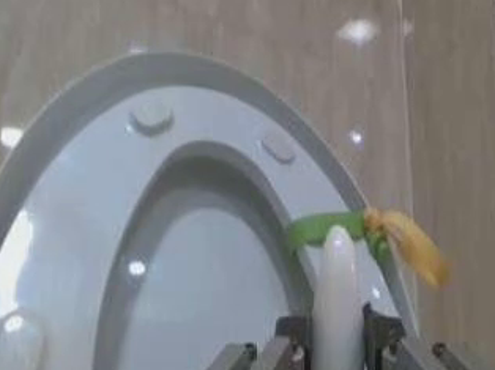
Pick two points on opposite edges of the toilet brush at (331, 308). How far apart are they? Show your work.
Real span ≈ 1.8 cm
Edge pixels: (312, 308), (361, 309)
Span in the image = √((361 - 312)² + (309 - 308)²) = 49 px
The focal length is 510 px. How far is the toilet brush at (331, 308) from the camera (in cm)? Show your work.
Distance from the camera = focal length · real span / span in the image = 510 · 1.8 / 49 = 18.7 cm
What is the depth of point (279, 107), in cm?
60.7
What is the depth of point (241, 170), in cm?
53.4
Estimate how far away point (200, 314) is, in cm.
47.9
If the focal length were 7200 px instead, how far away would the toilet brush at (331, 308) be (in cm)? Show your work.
Distance from the camera = focal length · real span / span in the image = 7200 · 1.8 / 49 = 264.5 cm
